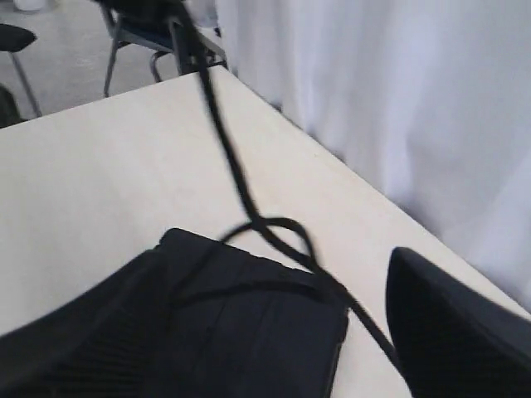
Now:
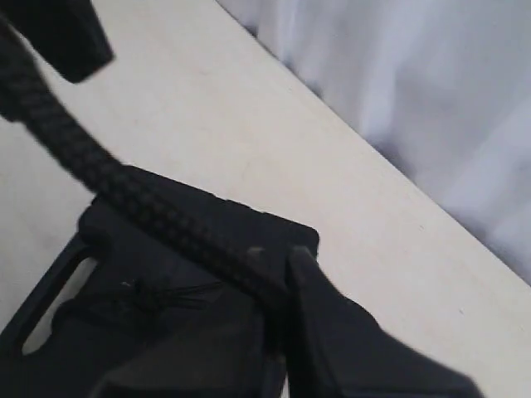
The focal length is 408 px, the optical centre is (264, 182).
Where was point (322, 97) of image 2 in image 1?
[345, 161]
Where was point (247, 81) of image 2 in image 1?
[275, 151]
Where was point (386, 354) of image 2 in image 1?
on the gripper
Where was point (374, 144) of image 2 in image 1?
[399, 204]
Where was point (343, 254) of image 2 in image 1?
[372, 311]
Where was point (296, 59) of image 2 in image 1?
[318, 129]
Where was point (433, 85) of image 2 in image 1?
[445, 147]
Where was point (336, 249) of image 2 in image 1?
[365, 306]
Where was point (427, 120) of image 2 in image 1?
[445, 179]
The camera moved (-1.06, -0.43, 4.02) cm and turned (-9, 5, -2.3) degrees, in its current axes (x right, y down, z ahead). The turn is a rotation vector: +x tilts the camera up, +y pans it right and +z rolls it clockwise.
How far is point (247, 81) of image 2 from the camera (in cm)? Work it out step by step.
In image 1: (275, 151)
Lens distortion: small
Without the rotation = (275, 151) rotated by (9, -5, 2.3) degrees = (242, 85)
Parallax in x = 242 − 247 = -5 px, too small to triangulate
Depth by eye ≈ 60.0 cm
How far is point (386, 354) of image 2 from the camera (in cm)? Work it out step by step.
In image 1: it moves with the camera, so can't triangulate
Depth by eye ≈ 6.3 cm
